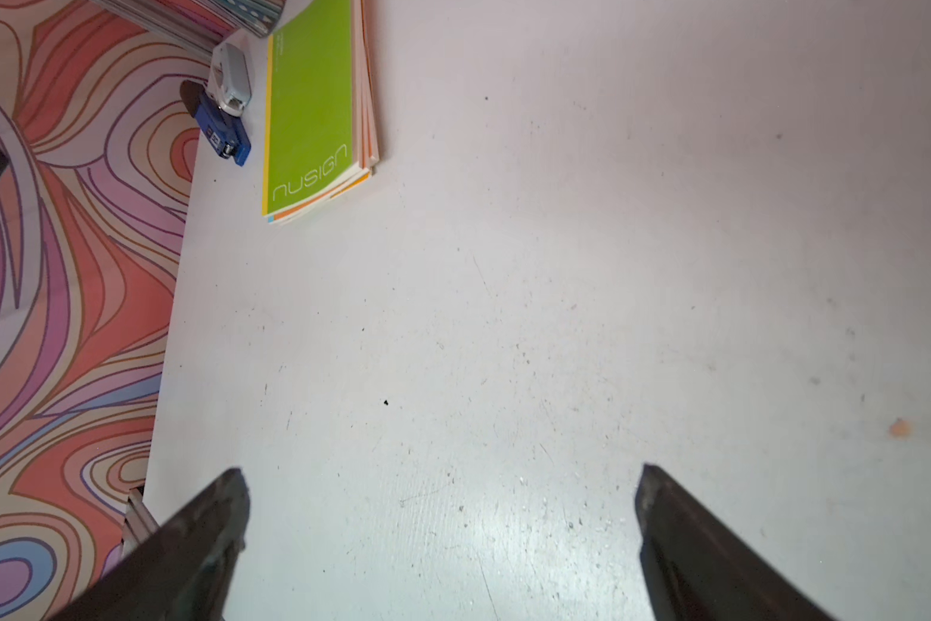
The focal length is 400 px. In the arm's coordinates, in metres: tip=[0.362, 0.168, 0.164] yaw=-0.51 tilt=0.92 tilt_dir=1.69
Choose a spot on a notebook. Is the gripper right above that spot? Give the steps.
Notebook: at (322, 154)
Going straight down, the gripper lands at: (624, 423)
Gap right in the image ≈ -0.244 m
Gap up in the image ≈ 0.206 m
Image right, in the arm's axes = (cos(yaw), sin(yaw)) = (cos(-0.51), sin(-0.51)) = (0.873, -0.488)
Image up, in the arm's axes = (-sin(yaw), cos(yaw)) = (0.488, 0.873)
Move = gap right × image right + gap up × image up = -0.244 × (0.873, -0.488) + 0.206 × (0.488, 0.873) = (-0.112, 0.299) m
Goal = tip + move = (0.362, 0.168) + (-0.112, 0.299) = (0.250, 0.467) m
Length of the move = √((-0.112)² + 0.299²) = 0.319 m
Lined up (within 0.02 m)? 0.319 ≥ 0.02, so no
